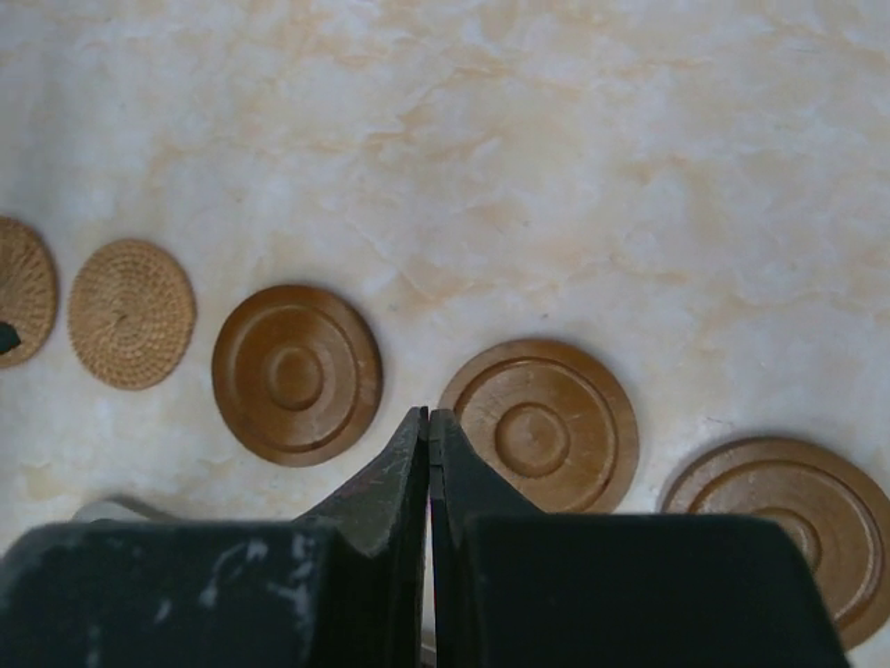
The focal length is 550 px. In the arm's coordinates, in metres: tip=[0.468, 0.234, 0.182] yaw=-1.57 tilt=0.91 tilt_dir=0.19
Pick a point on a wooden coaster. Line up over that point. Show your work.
Wooden coaster: at (543, 411)
Going straight down, the gripper lands at: (500, 379)
Gap right in the image ≈ 0.023 m
Gap up in the image ≈ -0.017 m
Image right, in the arm's axes = (cos(yaw), sin(yaw)) = (cos(-1.57), sin(-1.57)) = (0.001, -1.000)
Image up, in the arm's axes = (-sin(yaw), cos(yaw)) = (1.000, 0.001)
Move = gap right × image right + gap up × image up = 0.023 × (0.001, -1.000) + (-0.017) × (1.000, 0.001) = (-0.017, -0.023) m
New position = tip + move = (0.468, 0.234) + (-0.017, -0.023) = (0.451, 0.211) m
Length of the move = √((-0.017)² + (-0.023)²) = 0.029 m
Lined up to begin with (within 0.02 m)? 0.029 ≥ 0.02, so no
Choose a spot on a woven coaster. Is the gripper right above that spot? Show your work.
Woven coaster: at (131, 305)
Going straight down, the gripper lands at: (500, 379)
Gap right in the image ≈ -0.244 m
Gap up in the image ≈ 0.043 m
Image right, in the arm's axes = (cos(yaw), sin(yaw)) = (cos(-1.57), sin(-1.57)) = (0.001, -1.000)
Image up, in the arm's axes = (-sin(yaw), cos(yaw)) = (1.000, 0.001)
Move = gap right × image right + gap up × image up = -0.244 × (0.001, -1.000) + 0.043 × (1.000, 0.001) = (0.043, 0.244) m
New position = tip + move = (0.468, 0.234) + (0.043, 0.244) = (0.511, 0.478) m
Length of the move = √(0.043² + 0.244²) = 0.248 m
Lined up (within 0.02 m)? 0.248 ≥ 0.02, so no
